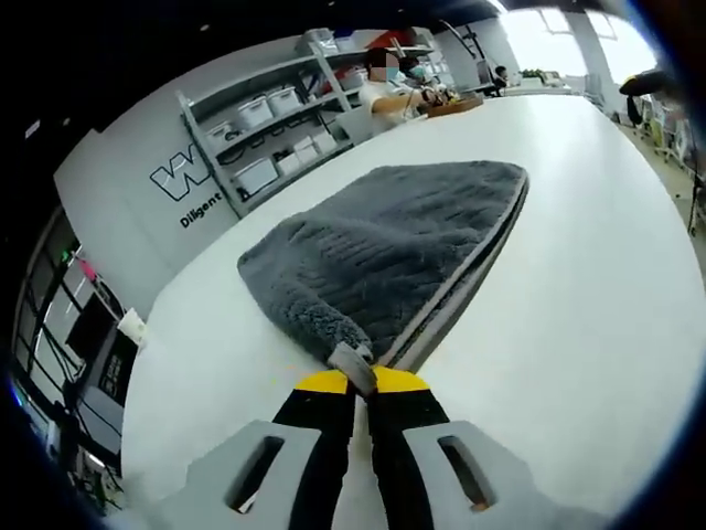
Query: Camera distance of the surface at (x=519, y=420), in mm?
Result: It's roughly 75mm from the lens.
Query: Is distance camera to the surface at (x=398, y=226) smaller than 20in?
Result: Yes
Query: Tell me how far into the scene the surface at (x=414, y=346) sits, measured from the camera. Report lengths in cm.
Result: 13.7cm, roughly.
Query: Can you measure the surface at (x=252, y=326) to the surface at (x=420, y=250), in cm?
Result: About 19.7cm.
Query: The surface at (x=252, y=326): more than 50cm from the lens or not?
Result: No
